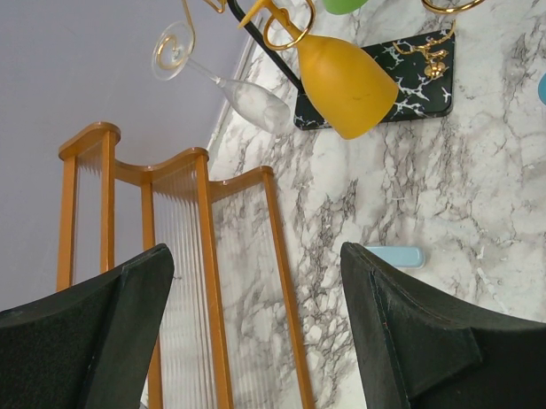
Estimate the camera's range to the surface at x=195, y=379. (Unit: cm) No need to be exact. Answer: 64cm or so.
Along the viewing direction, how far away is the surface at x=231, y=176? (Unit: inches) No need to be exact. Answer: The camera is 28in from the surface at x=231, y=176.
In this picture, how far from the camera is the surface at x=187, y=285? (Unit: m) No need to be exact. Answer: Roughly 0.70m from the viewpoint.
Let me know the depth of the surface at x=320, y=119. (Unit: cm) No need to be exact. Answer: It's about 61cm away.
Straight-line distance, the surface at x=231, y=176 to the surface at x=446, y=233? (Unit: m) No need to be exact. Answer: Around 0.41m, point to point.
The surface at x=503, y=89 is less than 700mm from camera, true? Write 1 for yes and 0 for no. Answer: 1
